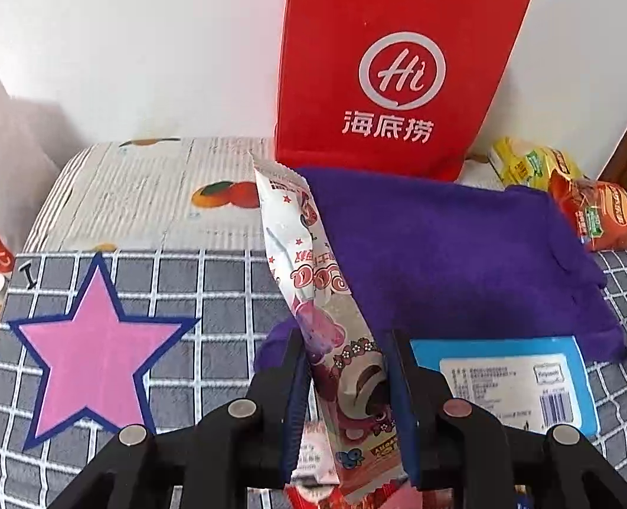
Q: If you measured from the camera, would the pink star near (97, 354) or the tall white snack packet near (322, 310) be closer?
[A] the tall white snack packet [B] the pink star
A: A
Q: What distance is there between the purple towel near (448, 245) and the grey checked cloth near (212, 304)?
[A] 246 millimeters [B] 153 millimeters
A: A
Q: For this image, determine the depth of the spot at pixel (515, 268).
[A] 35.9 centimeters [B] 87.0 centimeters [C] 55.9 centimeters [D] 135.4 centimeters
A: A
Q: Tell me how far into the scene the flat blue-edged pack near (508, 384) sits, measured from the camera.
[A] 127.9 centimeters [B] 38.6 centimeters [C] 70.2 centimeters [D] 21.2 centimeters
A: D
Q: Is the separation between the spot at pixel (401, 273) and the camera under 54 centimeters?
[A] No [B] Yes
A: B
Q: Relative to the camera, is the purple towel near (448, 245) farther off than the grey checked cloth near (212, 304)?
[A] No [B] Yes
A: B
